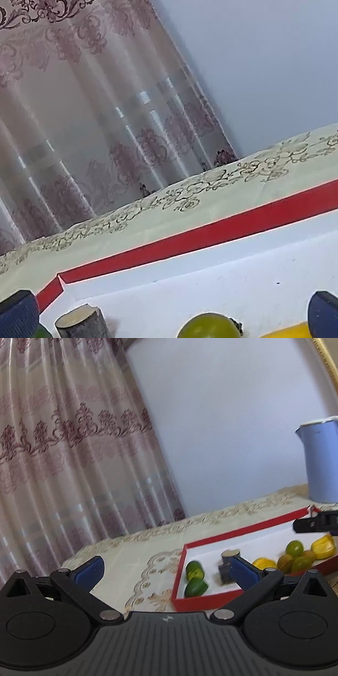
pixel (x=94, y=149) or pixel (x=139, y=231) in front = pixel (x=139, y=231)
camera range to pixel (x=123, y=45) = 127.1 cm
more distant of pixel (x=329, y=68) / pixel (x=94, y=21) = pixel (x=94, y=21)
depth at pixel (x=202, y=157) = 140.3 cm
